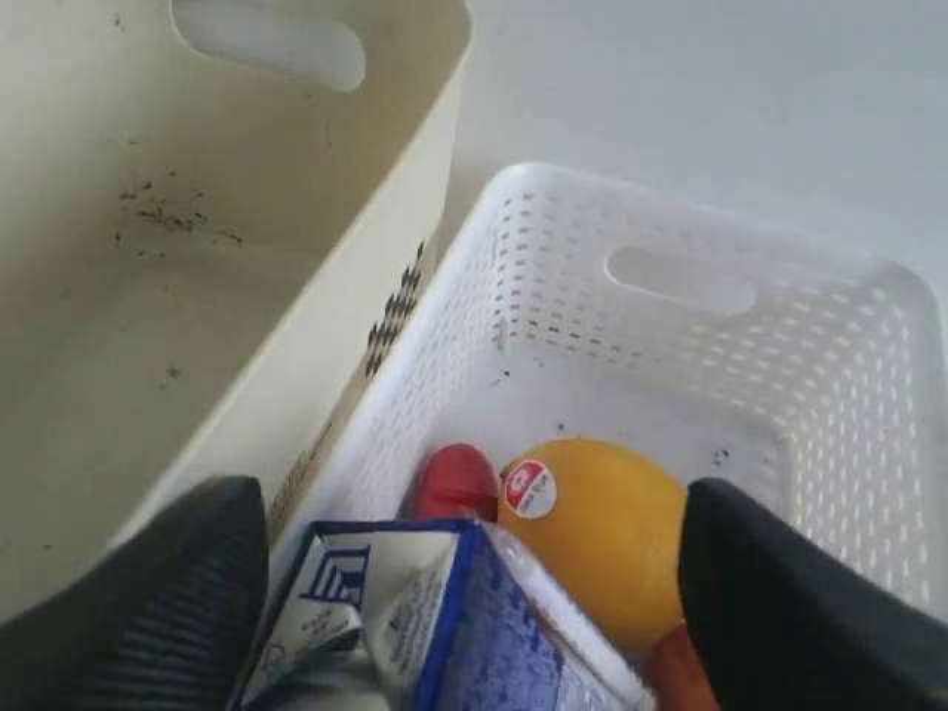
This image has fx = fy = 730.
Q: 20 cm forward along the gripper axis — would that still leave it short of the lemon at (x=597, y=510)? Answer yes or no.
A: No
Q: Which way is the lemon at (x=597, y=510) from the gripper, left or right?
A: right
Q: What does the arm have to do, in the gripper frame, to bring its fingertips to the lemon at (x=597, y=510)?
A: 3.4 cm right, then 4.6 cm down, then 7.2 cm forward
